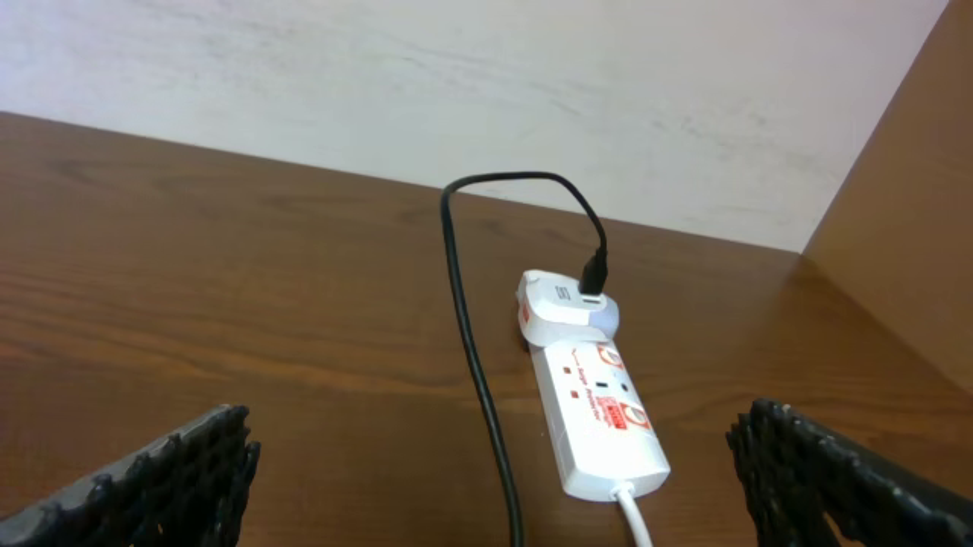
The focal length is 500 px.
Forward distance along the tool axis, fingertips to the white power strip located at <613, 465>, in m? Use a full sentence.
The white power strip located at <613, 465> lies ahead of the gripper tips, along the gripper axis, by 0.139m.
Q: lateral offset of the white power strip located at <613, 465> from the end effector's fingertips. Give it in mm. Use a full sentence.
To be in line with the white power strip located at <613, 465>, the fingertips should slide 74mm to the right.
